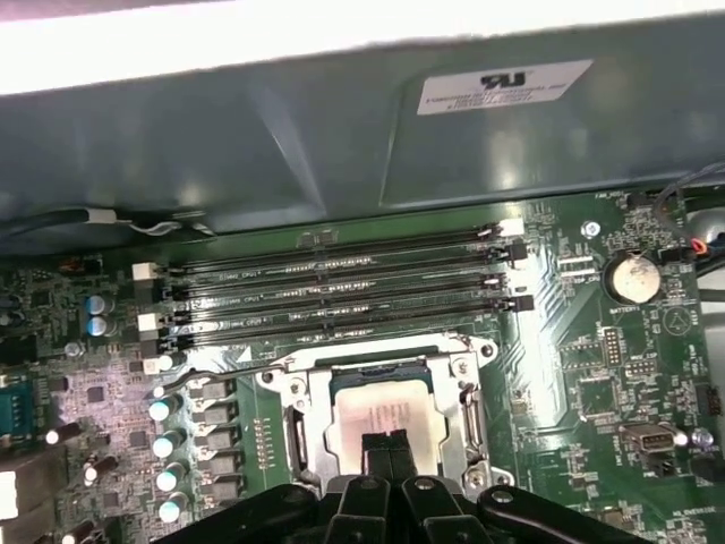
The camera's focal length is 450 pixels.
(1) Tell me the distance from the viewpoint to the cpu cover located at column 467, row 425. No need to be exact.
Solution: About 19 cm.
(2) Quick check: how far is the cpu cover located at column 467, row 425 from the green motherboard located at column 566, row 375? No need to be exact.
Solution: About 5 cm.
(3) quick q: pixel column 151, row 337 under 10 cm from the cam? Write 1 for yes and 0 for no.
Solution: 0
